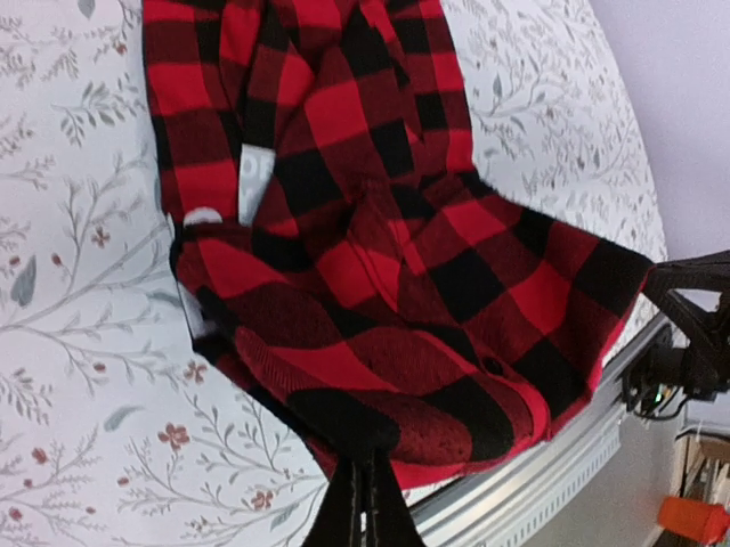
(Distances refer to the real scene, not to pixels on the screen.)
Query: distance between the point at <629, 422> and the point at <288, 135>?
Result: 58.4 cm
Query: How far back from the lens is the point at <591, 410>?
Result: 40.6 cm
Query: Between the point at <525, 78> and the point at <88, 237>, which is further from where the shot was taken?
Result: The point at <525, 78>
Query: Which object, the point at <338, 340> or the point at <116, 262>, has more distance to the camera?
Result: The point at <116, 262>
